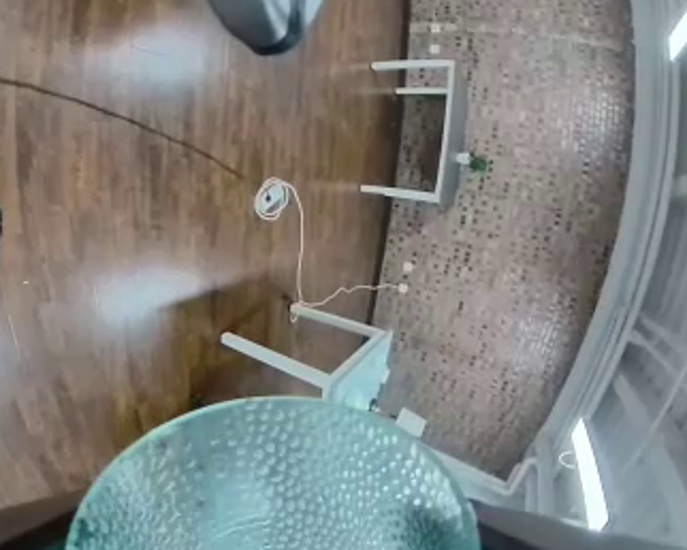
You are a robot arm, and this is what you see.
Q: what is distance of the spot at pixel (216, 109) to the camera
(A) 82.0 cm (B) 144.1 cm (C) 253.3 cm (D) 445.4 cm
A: B
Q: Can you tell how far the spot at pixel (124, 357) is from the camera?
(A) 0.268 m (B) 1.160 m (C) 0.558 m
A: B
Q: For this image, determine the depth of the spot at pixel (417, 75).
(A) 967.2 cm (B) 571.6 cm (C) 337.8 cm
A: C
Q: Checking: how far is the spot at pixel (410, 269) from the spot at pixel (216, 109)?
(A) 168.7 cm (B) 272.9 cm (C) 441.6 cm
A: B
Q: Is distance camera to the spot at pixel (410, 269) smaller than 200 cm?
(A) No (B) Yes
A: A
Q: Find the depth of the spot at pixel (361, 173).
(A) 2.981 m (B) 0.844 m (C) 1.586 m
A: A
